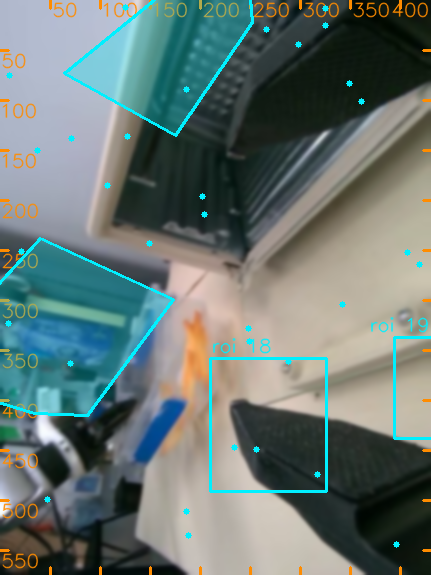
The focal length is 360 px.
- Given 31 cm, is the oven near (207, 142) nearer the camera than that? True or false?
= false
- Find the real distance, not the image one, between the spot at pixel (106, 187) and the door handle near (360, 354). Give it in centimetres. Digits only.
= 22
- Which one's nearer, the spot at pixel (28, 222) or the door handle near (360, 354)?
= door handle near (360, 354)
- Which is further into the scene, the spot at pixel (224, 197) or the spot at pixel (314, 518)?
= spot at pixel (224, 197)
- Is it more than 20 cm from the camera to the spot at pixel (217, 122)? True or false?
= true
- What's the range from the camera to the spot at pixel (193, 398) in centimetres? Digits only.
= 39
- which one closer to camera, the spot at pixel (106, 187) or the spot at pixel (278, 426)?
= spot at pixel (278, 426)
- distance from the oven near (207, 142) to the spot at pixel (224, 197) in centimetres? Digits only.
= 10
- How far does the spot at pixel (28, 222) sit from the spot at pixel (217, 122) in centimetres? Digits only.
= 68
